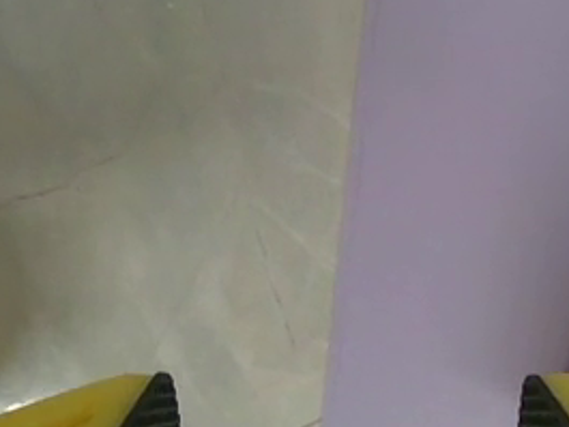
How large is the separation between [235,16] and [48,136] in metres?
0.029

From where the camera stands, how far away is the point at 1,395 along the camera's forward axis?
104mm

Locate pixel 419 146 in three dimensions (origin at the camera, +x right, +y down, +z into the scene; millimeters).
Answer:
(23, -12, 144)

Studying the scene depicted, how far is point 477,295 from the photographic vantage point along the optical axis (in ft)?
0.554

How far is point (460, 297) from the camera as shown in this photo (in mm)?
165

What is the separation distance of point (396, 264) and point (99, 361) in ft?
0.190

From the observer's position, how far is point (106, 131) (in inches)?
4.02

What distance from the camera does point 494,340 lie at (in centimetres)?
17.8

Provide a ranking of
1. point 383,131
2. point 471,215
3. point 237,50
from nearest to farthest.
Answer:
point 237,50
point 383,131
point 471,215

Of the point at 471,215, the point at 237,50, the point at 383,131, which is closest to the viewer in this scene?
the point at 237,50

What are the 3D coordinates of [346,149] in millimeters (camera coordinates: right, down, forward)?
(10, -10, 132)

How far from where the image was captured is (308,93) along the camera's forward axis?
123 mm

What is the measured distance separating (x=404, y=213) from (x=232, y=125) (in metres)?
0.044

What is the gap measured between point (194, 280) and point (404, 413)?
64 mm

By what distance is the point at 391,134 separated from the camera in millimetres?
139

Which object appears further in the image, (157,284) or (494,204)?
(494,204)

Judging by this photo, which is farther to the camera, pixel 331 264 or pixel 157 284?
pixel 331 264

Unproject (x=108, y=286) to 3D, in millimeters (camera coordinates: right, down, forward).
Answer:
(-22, 9, 109)

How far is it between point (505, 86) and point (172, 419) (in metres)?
0.093

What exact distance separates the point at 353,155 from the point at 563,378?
0.185ft

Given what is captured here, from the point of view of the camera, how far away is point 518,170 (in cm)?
16.5

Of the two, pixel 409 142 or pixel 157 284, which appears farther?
pixel 409 142

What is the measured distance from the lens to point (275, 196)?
125mm
